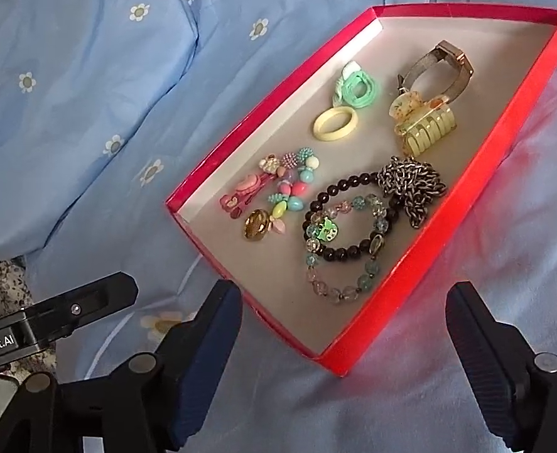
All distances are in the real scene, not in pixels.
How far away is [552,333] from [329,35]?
45.4 cm

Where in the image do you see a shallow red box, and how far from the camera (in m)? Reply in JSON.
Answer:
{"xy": [483, 157], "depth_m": 0.169}

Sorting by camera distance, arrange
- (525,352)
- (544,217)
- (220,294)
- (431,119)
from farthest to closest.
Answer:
1. (431,119)
2. (544,217)
3. (220,294)
4. (525,352)

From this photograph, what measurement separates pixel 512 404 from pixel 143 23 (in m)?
0.91

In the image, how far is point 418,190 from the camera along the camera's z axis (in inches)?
7.88

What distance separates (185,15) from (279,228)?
0.71 metres

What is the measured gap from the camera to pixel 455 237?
17.4 centimetres

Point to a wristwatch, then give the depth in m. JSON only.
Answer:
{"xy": [436, 68], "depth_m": 0.267}

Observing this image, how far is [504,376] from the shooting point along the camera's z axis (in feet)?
0.22

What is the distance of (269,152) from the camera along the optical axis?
323 mm

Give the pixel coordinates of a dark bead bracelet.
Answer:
(332, 223)

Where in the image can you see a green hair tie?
(361,87)

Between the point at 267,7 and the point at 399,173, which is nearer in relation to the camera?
the point at 399,173

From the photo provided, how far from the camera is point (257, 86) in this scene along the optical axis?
47.1 cm

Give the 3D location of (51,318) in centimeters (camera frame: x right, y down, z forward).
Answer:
(-10.3, 4.3, 14.8)

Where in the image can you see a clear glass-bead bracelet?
[342,276]

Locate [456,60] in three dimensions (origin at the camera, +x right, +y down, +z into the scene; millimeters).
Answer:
(122, -116, 231)

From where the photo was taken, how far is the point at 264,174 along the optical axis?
29.8 centimetres

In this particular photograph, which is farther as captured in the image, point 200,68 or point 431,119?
point 200,68

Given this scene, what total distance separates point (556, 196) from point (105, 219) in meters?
0.53

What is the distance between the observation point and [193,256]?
0.29 m

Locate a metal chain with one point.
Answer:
(410, 186)

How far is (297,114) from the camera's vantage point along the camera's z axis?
33.6 cm
